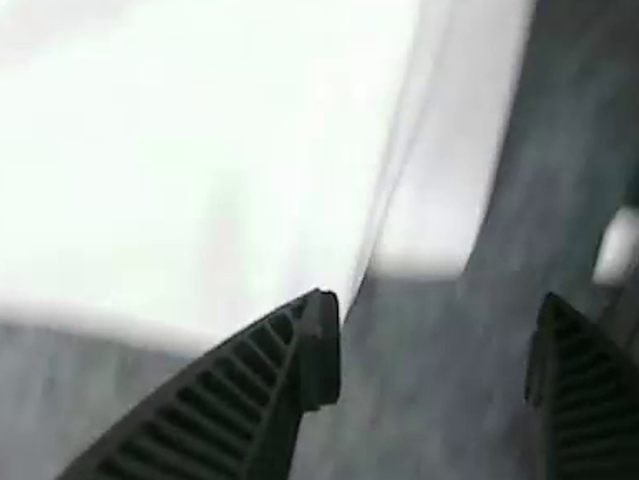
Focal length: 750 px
**Question:** How far does point [359, 4] lie from the point of view of this shot (mm)? Roughly is fine.
**Answer:** 153 mm.

**Question:** Check whether point [297, 337] lies at a greater depth than point [551, 175].
**Answer:** No.

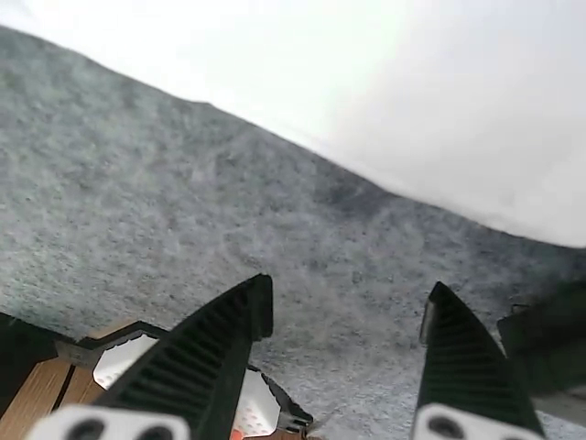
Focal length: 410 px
**Question:** How far does point [325, 424] lie from the point of view of this shot (mm)? Roughly is fine.
**Answer:** 265 mm.

**Question:** Check whether point [410, 359] lies at a greater depth than point [292, 192].
**Answer:** Yes.

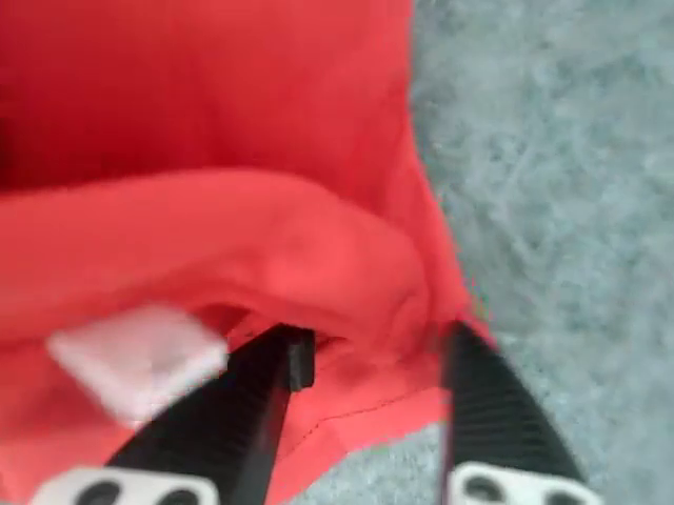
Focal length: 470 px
**Question:** How far does point [618, 302] lie from the point of view of this shot (mm)? Roughly is fine.
**Answer:** 133 mm.

**Question:** Check whether point [502, 73] lies at a greater depth than point [578, 328].
**Answer:** No.

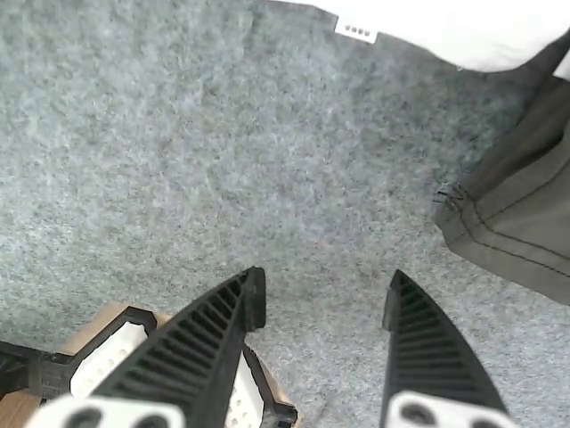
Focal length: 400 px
**Question:** How far does point [214, 306] lie from the point of view of this shot (mm)? Roughly is fine.
**Answer:** 113 mm.

**Question:** Check whether point [122, 151] lies at a greater depth than point [532, 16].
**Answer:** Yes.

